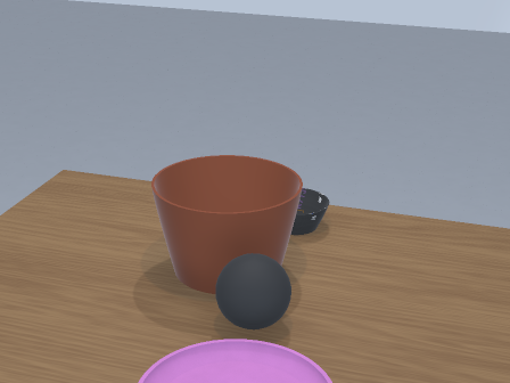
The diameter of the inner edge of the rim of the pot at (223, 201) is 0.139 m.
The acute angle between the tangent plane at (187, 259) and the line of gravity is 13 deg.
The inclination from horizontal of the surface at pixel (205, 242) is 79 deg.
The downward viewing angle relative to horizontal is 23 deg.
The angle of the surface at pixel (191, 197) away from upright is 11 deg.
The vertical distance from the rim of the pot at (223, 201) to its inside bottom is 0.091 m.
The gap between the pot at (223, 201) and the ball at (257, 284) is 0.012 m.
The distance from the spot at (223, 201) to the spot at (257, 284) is 0.193 m.
